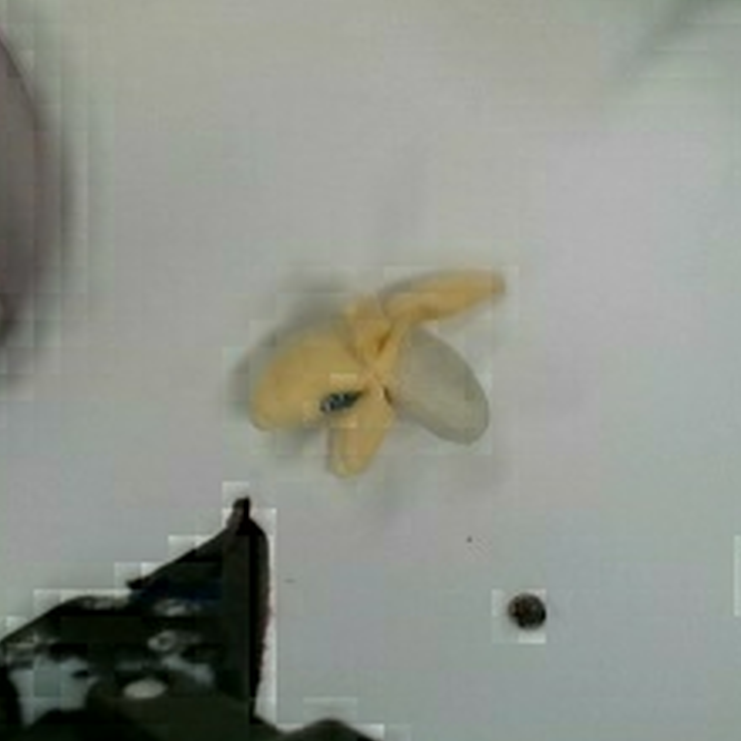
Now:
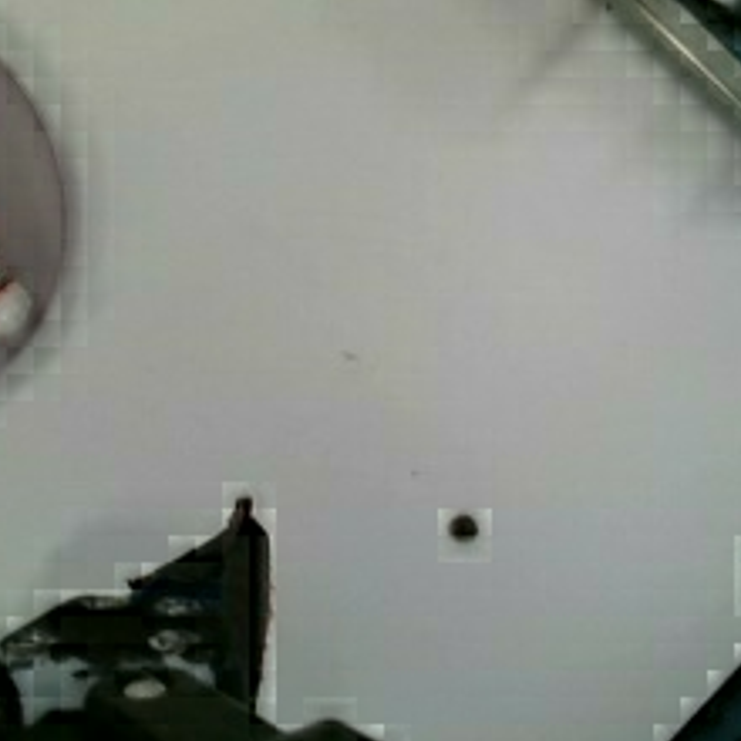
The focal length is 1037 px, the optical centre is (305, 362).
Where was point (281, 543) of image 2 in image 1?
hidden
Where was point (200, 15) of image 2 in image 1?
out of view
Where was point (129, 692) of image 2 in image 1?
on the gripper
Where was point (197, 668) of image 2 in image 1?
on the gripper
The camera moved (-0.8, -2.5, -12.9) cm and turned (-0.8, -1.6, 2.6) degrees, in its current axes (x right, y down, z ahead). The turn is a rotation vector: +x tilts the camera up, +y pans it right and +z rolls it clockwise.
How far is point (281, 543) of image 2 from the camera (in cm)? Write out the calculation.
Match in image 1: hidden, so can't triangulate
Depth ≈ 61.8 cm
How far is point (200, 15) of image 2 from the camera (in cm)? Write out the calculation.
Match in image 1: out of view, so can't triangulate
Depth ≈ 61.6 cm
